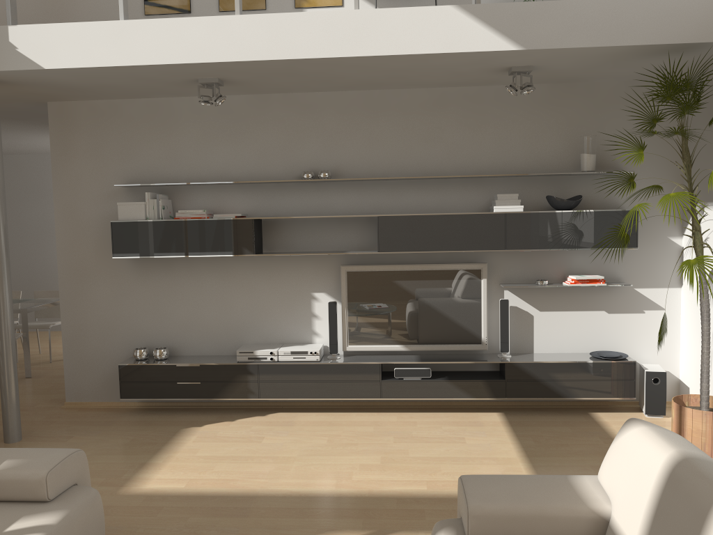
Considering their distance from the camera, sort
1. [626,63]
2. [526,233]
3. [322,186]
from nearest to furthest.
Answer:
1. [626,63]
2. [526,233]
3. [322,186]

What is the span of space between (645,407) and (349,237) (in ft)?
9.04

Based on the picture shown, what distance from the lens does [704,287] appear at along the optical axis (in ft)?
13.7

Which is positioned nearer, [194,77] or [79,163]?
[194,77]

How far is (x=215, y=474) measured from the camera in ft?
13.2

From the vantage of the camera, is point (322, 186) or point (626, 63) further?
point (322, 186)

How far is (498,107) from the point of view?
510cm

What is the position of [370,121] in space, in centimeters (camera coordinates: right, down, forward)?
(12, -122, 518)

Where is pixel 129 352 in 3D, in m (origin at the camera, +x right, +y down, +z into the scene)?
(-2.02, 0.75, 5.49)

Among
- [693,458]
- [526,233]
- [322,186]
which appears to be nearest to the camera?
[693,458]

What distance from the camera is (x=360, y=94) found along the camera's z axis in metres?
5.17

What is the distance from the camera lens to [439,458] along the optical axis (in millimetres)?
4190

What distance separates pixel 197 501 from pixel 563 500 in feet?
7.27

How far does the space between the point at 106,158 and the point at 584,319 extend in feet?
14.2

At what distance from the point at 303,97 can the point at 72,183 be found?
7.09ft

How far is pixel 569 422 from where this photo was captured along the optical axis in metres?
4.86

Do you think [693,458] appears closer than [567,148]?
Yes

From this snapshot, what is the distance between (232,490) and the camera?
12.4 feet

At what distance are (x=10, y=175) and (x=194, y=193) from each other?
5614 millimetres

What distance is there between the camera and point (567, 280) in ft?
16.7

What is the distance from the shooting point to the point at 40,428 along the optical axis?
499cm

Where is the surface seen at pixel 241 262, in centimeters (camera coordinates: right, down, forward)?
(-100, -5, 535)

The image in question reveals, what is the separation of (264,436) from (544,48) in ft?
11.1
